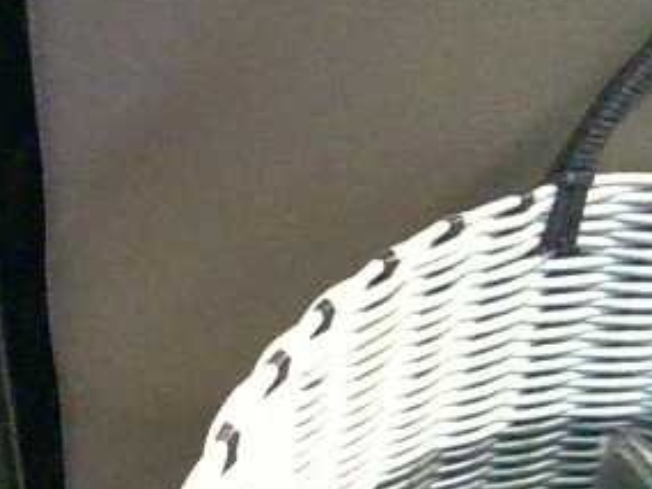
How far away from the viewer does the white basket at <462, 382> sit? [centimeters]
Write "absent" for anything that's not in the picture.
37.6cm
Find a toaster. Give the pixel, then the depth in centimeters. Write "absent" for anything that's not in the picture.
absent
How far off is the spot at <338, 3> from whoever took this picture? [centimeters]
34.2cm
